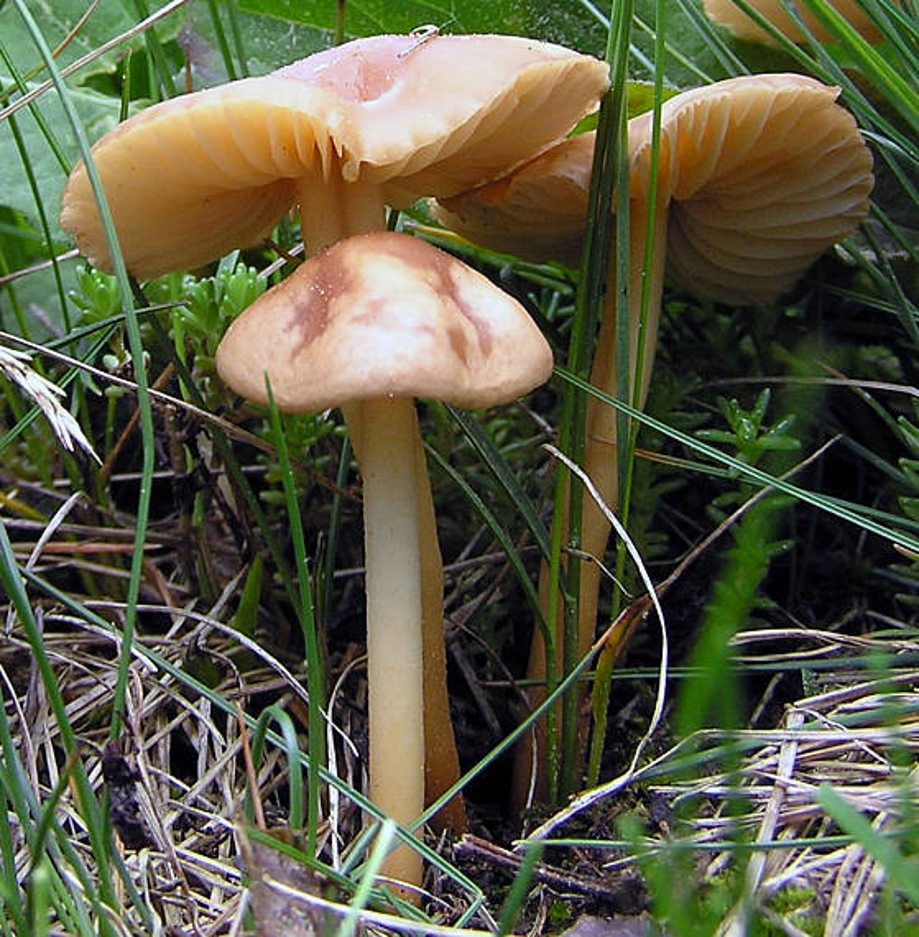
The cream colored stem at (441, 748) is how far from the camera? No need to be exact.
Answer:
6 in
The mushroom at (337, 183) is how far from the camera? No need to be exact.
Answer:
6 in
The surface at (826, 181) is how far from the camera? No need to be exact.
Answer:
6 in
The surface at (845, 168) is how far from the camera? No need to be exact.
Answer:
6 in
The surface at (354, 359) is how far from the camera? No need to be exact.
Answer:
5 in
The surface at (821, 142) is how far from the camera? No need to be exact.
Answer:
6 in
